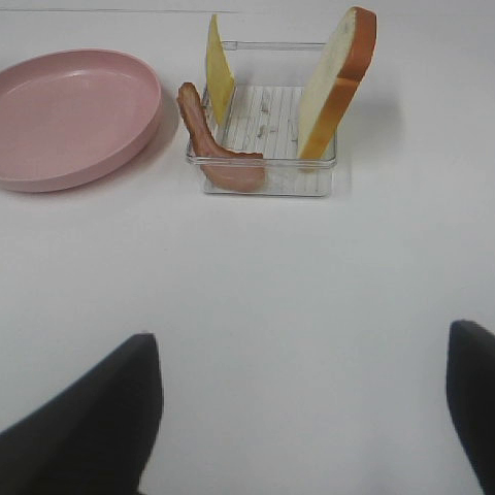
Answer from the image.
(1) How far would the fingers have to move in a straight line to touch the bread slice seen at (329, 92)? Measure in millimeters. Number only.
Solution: 346
